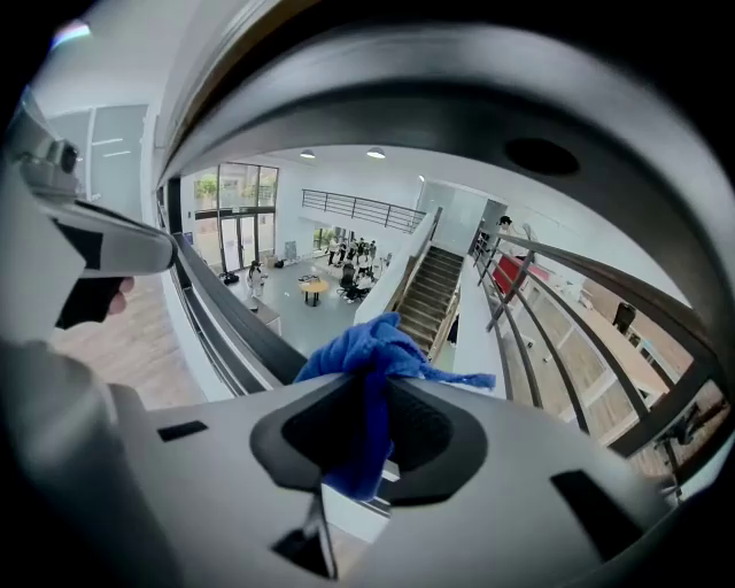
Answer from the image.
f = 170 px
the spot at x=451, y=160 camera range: 4.39 m
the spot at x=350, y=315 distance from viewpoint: 6.02 m
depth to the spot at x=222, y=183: 4.61 m
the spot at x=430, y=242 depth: 5.64 m
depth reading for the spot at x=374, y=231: 6.55 m
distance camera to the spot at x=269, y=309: 4.14 m
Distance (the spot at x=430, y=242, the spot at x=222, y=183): 7.91 m
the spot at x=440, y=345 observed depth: 3.32 m
